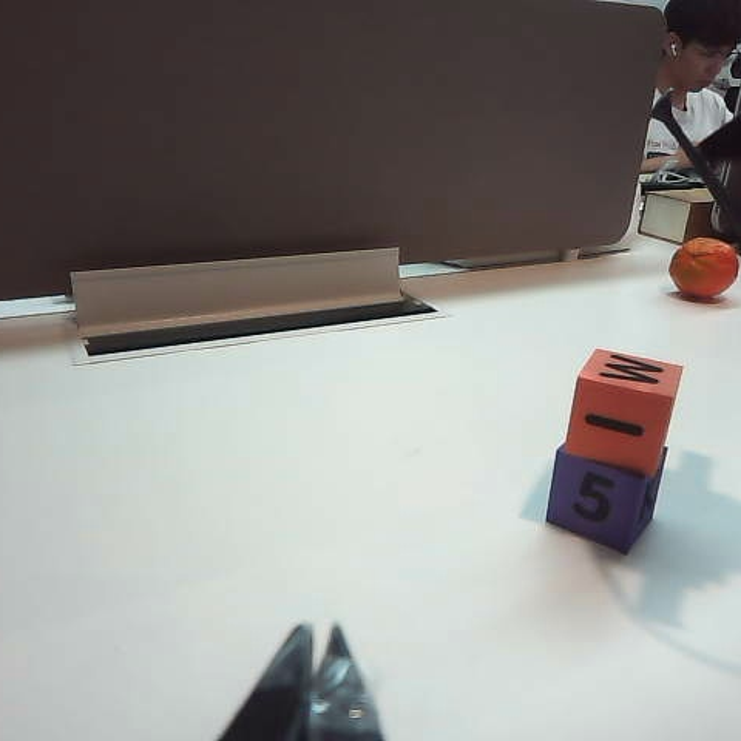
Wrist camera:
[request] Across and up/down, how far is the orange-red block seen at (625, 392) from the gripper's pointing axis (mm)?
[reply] 136 right, 114 down
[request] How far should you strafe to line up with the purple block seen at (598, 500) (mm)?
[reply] 130 right
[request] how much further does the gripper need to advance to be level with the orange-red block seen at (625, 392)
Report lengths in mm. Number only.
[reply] 262
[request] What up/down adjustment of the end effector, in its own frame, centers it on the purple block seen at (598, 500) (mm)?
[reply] 184 down
